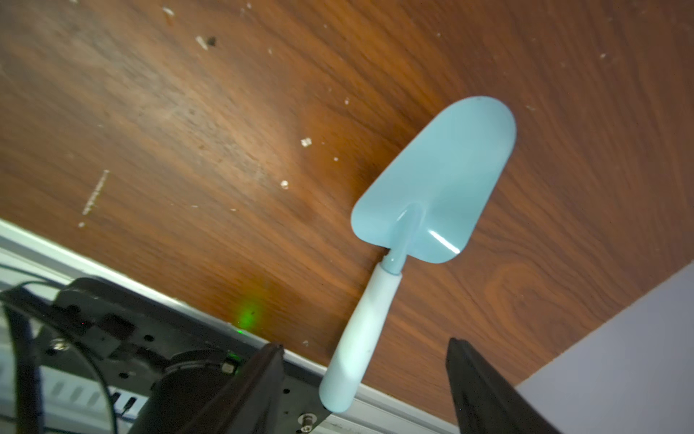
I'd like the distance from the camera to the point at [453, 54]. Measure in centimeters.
12.0
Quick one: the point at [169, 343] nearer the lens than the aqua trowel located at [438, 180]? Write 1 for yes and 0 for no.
0
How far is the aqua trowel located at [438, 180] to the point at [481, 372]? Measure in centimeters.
8.5
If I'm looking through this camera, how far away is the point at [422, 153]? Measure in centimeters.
12.4
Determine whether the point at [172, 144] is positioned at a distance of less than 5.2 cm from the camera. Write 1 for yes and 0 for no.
0
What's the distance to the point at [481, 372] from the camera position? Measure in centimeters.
7.4
